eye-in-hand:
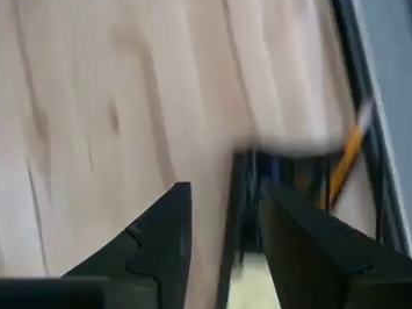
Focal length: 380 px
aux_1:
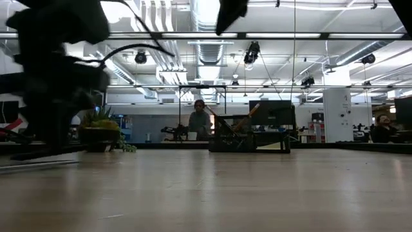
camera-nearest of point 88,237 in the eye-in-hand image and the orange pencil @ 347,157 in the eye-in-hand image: Point 88,237 in the eye-in-hand image
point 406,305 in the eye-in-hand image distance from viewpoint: 5 cm
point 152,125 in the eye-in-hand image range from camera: 38 cm
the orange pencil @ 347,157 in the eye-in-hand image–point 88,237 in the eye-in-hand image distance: 30 cm
